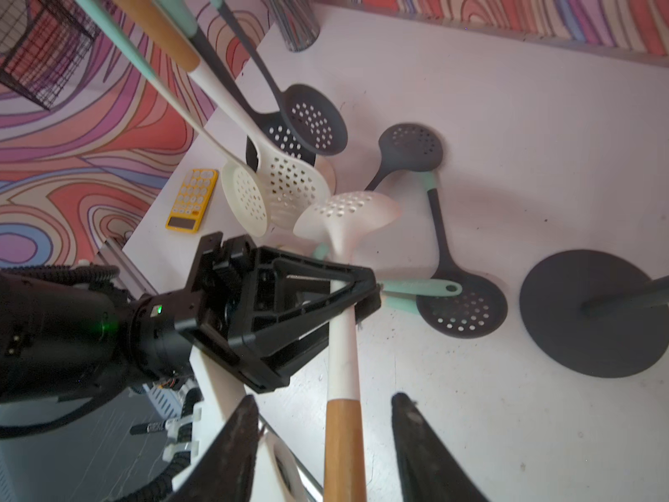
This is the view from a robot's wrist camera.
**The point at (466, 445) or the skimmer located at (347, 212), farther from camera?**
point at (466, 445)

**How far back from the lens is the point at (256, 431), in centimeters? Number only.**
8.6

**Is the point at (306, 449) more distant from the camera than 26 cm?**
Yep.

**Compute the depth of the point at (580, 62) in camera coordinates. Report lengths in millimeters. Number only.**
446

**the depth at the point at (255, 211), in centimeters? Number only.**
39.4

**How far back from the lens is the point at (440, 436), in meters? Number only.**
0.368

